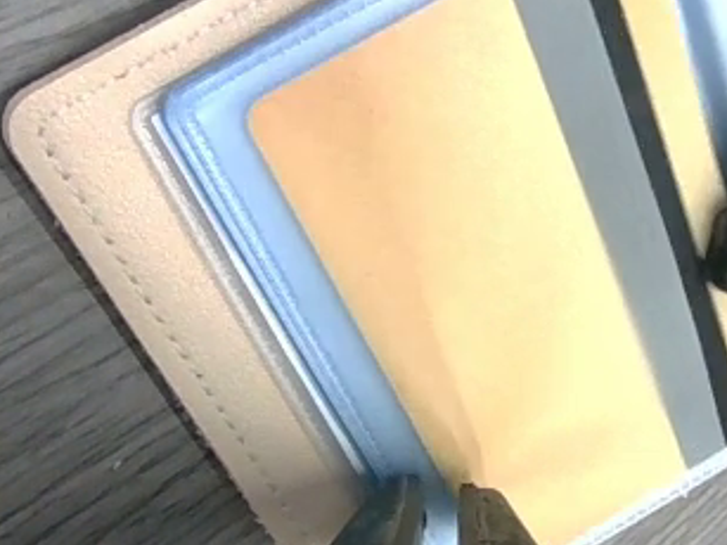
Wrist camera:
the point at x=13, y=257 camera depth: 0.120 m
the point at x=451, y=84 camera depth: 0.133 m
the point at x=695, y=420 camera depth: 0.162 m
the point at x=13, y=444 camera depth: 0.122 m
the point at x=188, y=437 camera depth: 0.134 m
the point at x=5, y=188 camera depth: 0.118 m
